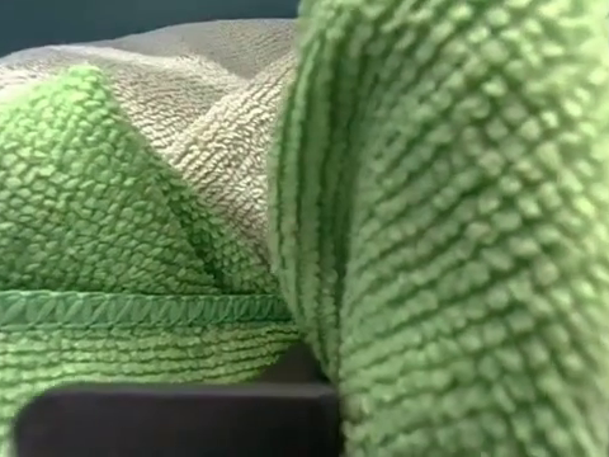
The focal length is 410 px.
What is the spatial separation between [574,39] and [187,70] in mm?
113

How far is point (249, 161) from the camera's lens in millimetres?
108

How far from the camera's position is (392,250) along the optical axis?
0.196ft

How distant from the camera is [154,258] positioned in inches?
3.44

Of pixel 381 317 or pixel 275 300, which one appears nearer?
pixel 381 317

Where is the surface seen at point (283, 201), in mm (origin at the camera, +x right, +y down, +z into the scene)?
(-4, -5, 74)

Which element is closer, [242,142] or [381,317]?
[381,317]

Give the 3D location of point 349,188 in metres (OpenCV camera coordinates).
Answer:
(0.008, -0.007, 0.069)

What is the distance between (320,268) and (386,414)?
29 millimetres

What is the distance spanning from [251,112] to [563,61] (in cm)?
8.1

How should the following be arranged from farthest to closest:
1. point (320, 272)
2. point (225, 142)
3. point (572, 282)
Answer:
point (225, 142)
point (320, 272)
point (572, 282)

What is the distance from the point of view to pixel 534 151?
0.049 metres

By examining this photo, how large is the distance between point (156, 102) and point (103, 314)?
65 mm

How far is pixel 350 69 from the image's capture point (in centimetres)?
6.1

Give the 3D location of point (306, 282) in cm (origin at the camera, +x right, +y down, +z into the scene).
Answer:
(0.1, 1.0, 7.6)

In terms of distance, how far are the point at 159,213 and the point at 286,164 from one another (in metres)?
0.032

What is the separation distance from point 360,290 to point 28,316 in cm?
5.8

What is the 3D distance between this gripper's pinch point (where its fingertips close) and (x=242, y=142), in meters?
0.056

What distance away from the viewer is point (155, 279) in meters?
0.088

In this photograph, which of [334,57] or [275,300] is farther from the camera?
[275,300]

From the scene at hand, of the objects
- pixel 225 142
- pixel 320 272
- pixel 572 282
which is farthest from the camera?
pixel 225 142

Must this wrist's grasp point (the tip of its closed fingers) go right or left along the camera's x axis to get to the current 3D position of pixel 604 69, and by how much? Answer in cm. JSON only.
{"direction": "right", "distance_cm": 1.8}

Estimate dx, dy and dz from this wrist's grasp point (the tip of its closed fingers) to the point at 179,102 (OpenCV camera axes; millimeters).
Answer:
(-56, -56, 14)

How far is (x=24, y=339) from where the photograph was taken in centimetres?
7.5

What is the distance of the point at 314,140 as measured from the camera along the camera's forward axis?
0.068 m

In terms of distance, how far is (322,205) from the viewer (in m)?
0.072
